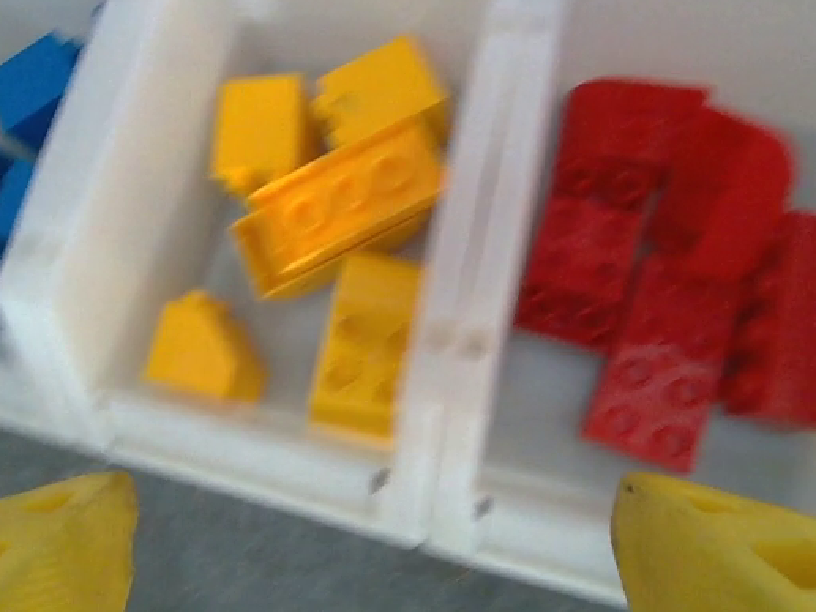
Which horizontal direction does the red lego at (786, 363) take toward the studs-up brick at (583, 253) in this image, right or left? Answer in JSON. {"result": "left"}
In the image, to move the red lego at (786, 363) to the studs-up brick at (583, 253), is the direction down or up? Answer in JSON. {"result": "up"}
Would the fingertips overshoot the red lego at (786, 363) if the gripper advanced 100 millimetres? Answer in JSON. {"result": true}
